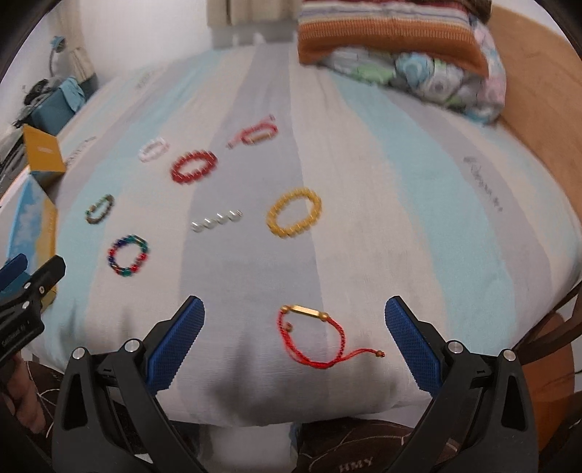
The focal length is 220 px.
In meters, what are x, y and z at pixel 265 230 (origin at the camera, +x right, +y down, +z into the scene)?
(-0.036, -0.009, 0.254)

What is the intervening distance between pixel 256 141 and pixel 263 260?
21.9 centimetres

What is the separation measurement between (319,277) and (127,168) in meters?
0.398

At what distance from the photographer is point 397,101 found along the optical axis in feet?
1.688

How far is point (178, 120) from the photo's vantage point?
16.54 inches

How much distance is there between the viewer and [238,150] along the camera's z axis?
13.22 inches

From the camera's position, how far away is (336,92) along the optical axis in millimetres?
513

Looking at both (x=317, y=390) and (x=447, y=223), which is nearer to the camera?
(x=317, y=390)

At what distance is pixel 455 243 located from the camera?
244 millimetres

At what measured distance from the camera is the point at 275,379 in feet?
0.567

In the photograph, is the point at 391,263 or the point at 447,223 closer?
the point at 391,263

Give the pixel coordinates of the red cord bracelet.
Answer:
[313, 337]

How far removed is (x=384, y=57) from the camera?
0.522 meters

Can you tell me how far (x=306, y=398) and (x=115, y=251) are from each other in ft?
0.952

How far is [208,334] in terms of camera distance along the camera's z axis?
190 mm

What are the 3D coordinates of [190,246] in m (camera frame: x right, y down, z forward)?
(-0.123, 0.010, 0.240)

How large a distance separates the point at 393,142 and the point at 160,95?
2.457ft

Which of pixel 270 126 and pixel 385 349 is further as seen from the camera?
pixel 270 126
